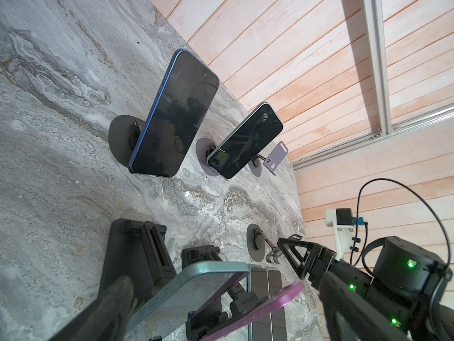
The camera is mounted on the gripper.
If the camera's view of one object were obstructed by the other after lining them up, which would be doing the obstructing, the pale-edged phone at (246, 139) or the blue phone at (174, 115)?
the blue phone
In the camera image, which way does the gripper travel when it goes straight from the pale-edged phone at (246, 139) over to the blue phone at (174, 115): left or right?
left
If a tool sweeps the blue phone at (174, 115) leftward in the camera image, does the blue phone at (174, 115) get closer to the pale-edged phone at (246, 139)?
no
